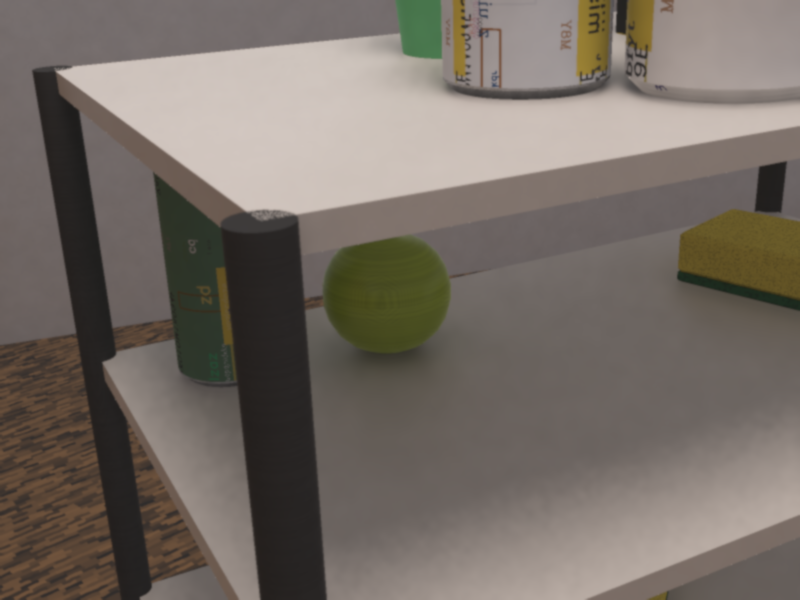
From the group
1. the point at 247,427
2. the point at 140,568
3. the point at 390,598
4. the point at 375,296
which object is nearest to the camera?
the point at 247,427

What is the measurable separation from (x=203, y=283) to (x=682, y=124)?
0.807ft

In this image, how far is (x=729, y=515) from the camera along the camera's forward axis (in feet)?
1.277

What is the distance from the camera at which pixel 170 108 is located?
15.17 inches

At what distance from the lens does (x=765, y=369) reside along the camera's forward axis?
1.656 ft

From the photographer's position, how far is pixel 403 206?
26.4 cm

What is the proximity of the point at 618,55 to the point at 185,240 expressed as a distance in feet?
0.721

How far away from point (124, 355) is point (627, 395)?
26.6cm

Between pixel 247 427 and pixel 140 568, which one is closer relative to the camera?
pixel 247 427

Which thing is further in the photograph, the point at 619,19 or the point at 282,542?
the point at 619,19

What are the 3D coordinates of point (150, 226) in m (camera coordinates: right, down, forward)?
(-0.988, -0.291, 4.002)

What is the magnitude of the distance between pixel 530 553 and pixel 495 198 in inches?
6.12

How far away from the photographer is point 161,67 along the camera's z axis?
1.583 ft

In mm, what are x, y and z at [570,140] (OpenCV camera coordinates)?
(53, -49, 313)

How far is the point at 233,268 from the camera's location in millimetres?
243

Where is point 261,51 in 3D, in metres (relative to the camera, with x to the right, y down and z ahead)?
(-0.072, -0.128, 0.521)

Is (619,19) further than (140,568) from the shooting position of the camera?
No

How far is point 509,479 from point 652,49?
7.06 inches

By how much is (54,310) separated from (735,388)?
150.55 inches

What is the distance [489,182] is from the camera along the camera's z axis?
0.274 m

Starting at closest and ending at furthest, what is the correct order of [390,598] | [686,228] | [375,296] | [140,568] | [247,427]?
[247,427], [390,598], [375,296], [140,568], [686,228]

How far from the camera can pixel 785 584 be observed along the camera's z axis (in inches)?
23.14

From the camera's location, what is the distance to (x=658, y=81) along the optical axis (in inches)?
14.28
